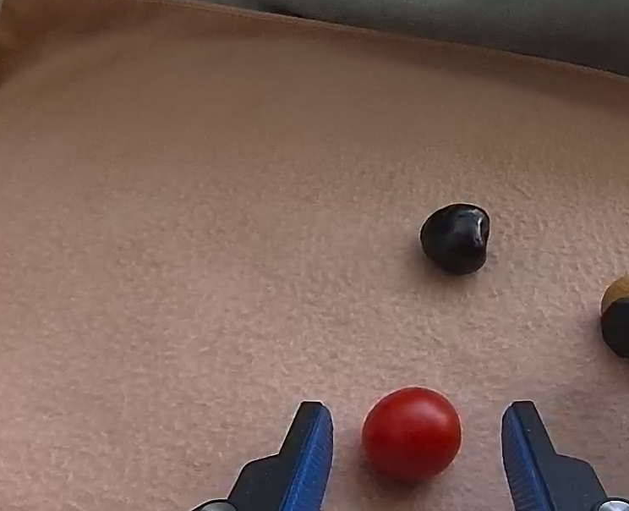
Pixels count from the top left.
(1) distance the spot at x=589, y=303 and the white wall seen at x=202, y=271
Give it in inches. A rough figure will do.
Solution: Not in view
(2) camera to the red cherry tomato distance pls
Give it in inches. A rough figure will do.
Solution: 5
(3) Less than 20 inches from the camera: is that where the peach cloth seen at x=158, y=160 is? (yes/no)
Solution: Yes
